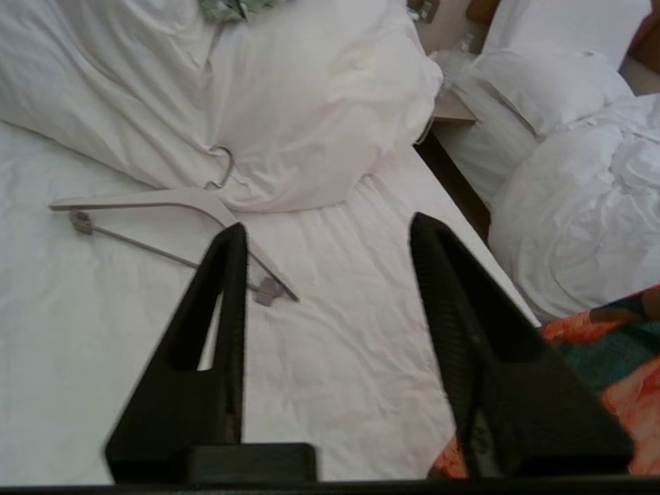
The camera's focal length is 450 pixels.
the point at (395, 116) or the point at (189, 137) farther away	point at (395, 116)
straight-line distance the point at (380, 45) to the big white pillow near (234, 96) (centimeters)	38
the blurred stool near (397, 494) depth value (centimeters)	not visible
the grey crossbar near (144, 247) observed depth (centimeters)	73
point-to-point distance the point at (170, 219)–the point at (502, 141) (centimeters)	130
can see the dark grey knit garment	no
